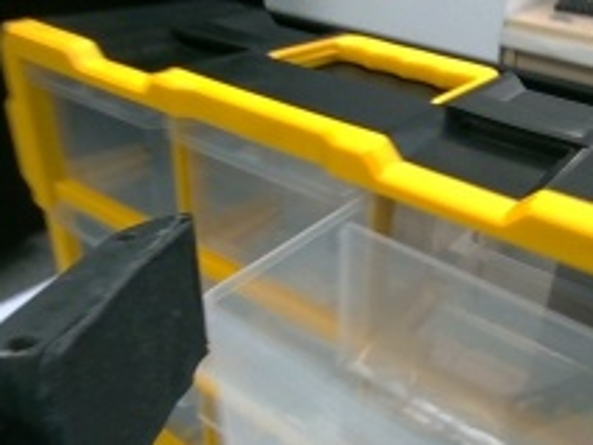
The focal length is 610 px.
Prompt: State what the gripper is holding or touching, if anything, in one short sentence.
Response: The dark gripper finger seems to be at the edge of a clear plastic drawer, but it isn't clear whether it is touching it.

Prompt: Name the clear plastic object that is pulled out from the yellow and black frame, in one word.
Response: Drawer

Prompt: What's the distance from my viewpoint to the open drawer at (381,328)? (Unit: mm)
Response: 241

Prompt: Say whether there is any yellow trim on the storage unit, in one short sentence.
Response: Yes, the storage unit has yellow trim.

